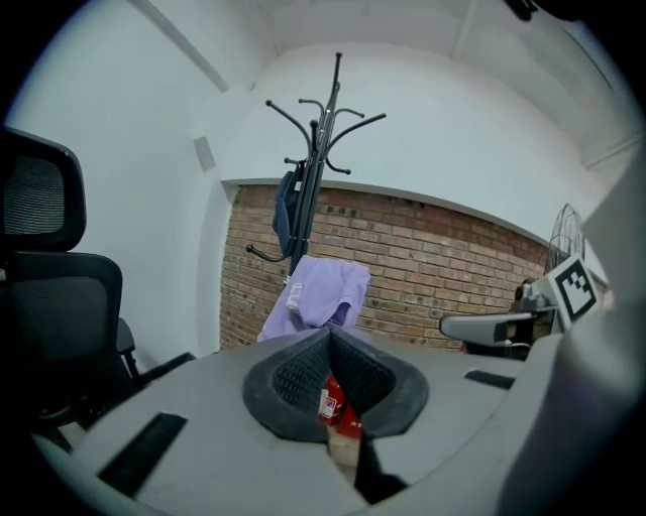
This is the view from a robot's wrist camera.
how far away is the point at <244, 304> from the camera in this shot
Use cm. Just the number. 94.7
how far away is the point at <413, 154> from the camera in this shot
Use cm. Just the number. 59.3
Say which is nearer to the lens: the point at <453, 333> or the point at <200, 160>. point at <453, 333>
